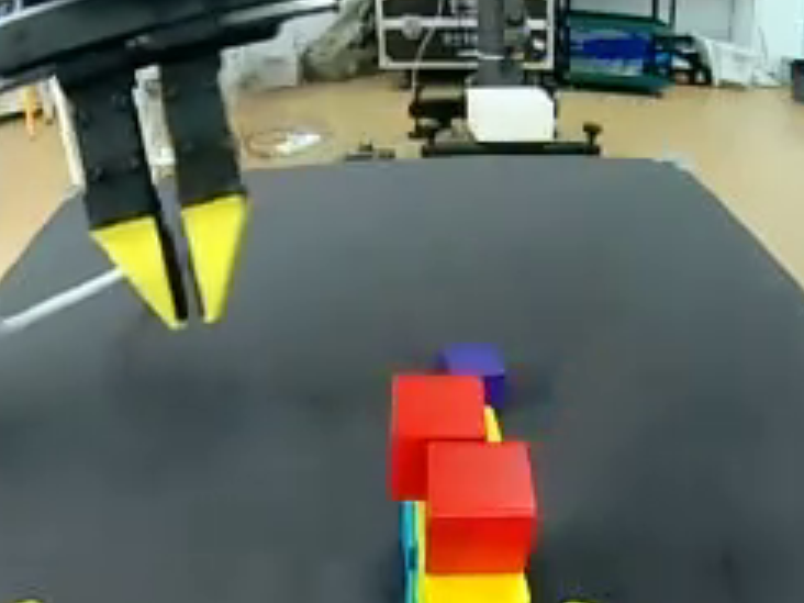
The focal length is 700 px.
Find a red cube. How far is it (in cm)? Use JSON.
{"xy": [479, 509], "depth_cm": 18.8}
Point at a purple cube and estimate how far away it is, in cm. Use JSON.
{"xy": [472, 354], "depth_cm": 39.1}
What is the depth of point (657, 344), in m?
0.431
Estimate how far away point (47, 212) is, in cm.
270.2
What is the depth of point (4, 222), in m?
2.679
